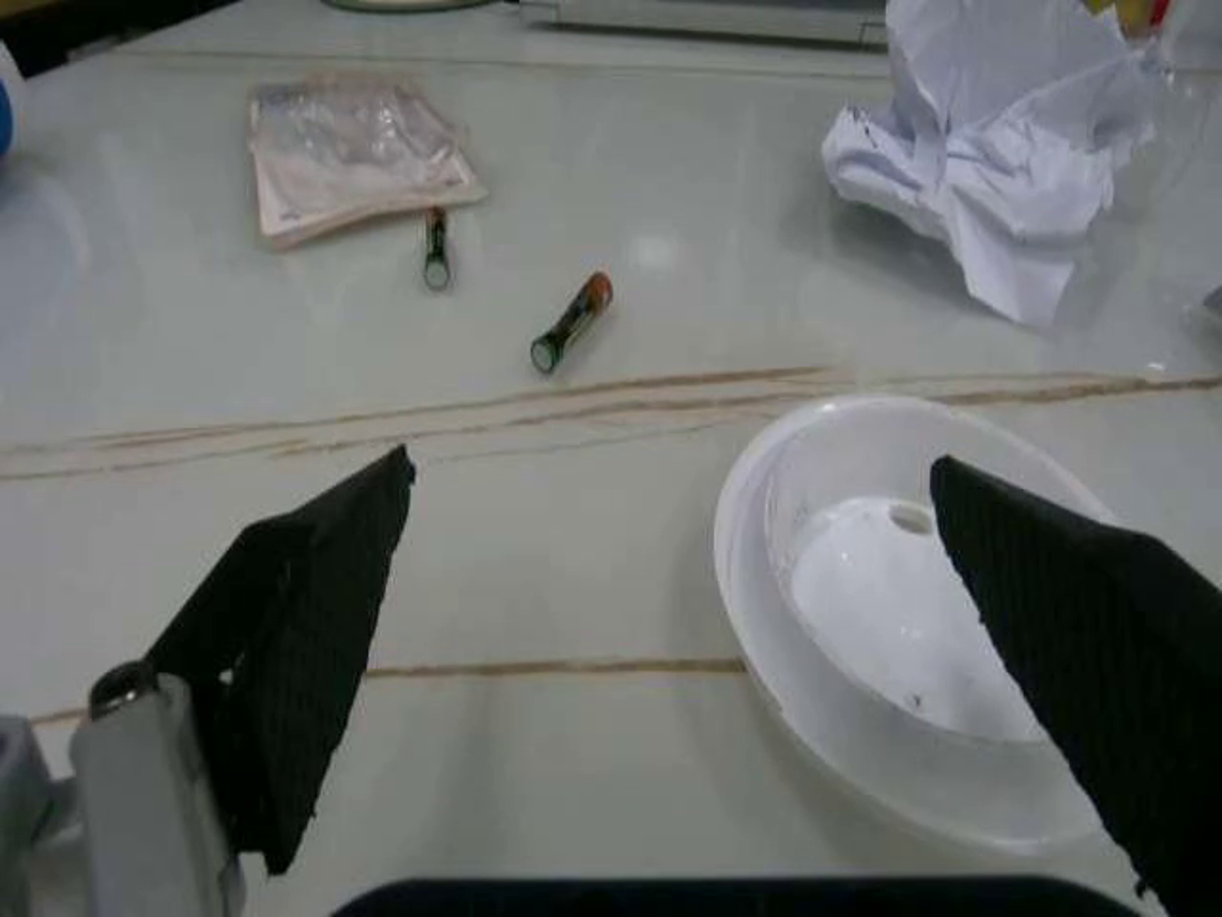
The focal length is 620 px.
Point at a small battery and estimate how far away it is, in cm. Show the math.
Pixel: (592, 300)
Opposite edges: (535, 366), (608, 281)
Size in pixels = √((608 − 535)² + (366 − 281)²) = 112 px
Actual size ≈ 4.0 cm
Depth = focal length × actual size / size in pixels = 620 × 4.0 / 112 = 22.1 cm
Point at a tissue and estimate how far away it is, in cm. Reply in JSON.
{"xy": [1020, 109], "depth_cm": 26.5}
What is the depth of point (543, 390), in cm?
20.1
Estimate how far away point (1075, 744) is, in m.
0.086
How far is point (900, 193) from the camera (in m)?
0.236
